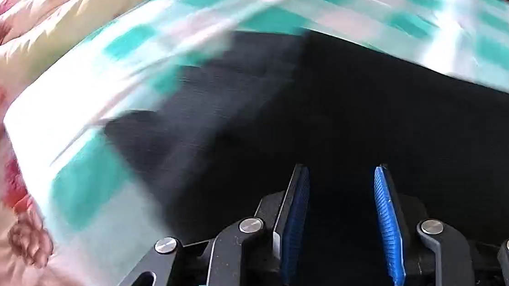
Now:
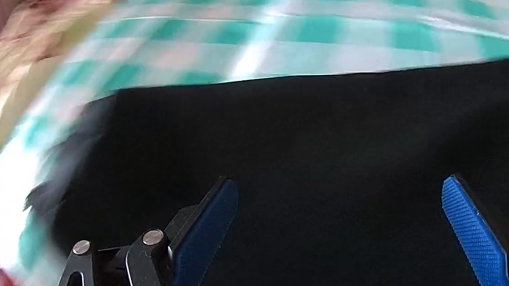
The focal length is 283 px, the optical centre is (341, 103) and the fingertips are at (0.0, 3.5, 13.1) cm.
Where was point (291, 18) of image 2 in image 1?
[466, 32]
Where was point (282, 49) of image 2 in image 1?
[468, 59]
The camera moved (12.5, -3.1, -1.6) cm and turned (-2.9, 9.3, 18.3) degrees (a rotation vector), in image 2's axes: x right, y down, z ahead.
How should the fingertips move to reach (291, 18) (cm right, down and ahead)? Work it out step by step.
Match in image 1: (466, 32)
Lens distortion: too large to triangulate
Depth ≈ 33.8 cm
Right of the camera ≈ -6.2 cm
Down from the camera ≈ -10.6 cm
From the fingertips = (right, down, depth) - fingertips = (-6.2, -10.6, 33.8) - (0.0, 3.5, 13.1) = (-6.2, -14.1, 20.7) cm
Between the fingers? no
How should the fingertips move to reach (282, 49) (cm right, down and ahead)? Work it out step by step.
Match in image 1: (468, 59)
Lens distortion: too large to triangulate
Depth ≈ 29.3 cm
Right of the camera ≈ -6.3 cm
Down from the camera ≈ -5.8 cm
From the fingertips = (right, down, depth) - fingertips = (-6.3, -5.8, 29.3) - (0.0, 3.5, 13.1) = (-6.3, -9.3, 16.2) cm
Between the fingers? no
